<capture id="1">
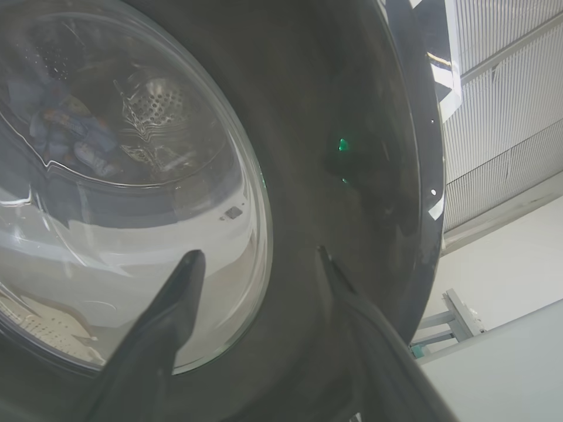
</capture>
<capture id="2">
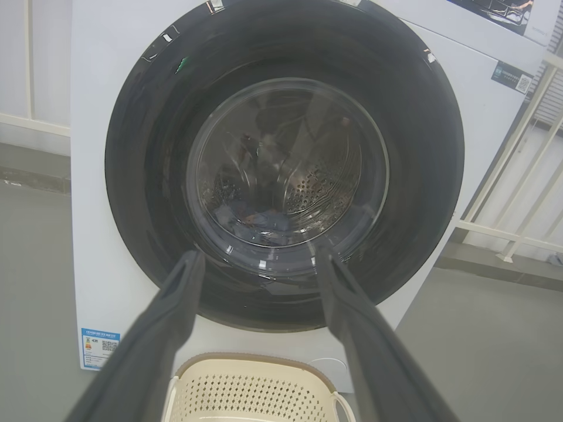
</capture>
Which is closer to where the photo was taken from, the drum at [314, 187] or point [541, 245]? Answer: The drum at [314, 187].
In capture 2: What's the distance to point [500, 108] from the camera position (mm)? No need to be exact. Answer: 421 mm.
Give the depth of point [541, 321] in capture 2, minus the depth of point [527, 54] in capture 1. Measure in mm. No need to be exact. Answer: 803 mm.
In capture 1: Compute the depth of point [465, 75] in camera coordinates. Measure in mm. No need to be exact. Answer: 469 mm.
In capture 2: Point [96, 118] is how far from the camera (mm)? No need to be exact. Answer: 359 mm.
